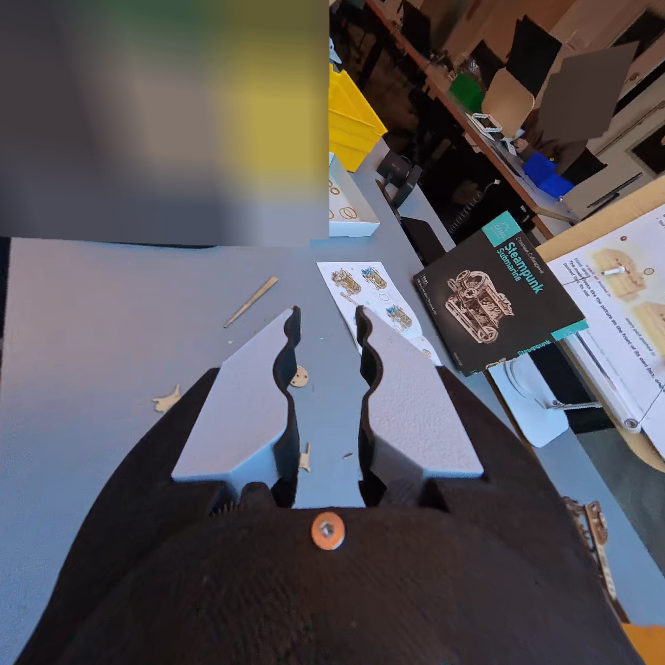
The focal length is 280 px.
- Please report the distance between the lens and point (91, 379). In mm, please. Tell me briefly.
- I'd estimate 236 millimetres.
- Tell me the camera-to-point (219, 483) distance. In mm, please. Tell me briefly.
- Its depth is about 62 millimetres.
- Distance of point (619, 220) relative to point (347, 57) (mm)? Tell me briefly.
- Best guess: 4538 millimetres.
